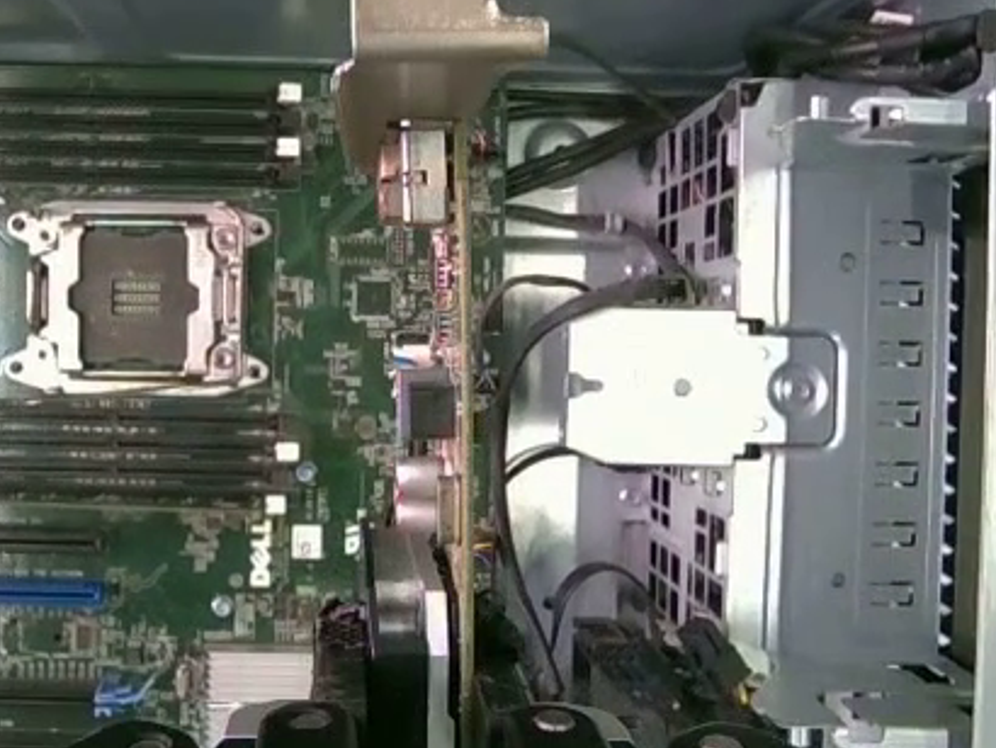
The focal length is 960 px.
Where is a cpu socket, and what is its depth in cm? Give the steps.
Location: (134, 278)
Edges: (30, 297), (244, 297)
Size in pixels = 244 - 30 = 214 px
Actual size ≈ 8.3 cm
Depth = focal length · actual size / size in pixels = 960 · 8.3 / 214 = 37.2 cm
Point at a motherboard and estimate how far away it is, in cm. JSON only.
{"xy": [100, 350], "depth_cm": 37.3}
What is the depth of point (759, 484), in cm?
30.2
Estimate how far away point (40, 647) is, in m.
0.378
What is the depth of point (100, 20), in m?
0.323
